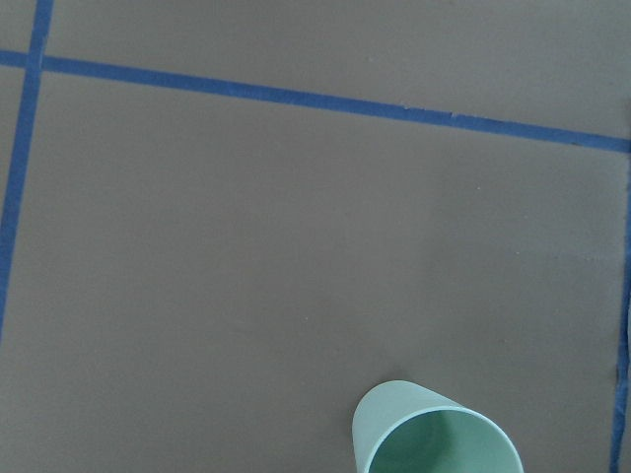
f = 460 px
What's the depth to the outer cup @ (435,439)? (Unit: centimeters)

The depth is 29 centimeters.

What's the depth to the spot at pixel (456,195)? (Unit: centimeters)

The depth is 30 centimeters.

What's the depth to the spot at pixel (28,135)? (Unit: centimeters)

The depth is 28 centimeters.

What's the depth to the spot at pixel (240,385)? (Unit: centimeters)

The depth is 29 centimeters.

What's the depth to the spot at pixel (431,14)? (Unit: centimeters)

The depth is 31 centimeters.

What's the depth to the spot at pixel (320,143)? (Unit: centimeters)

The depth is 30 centimeters.

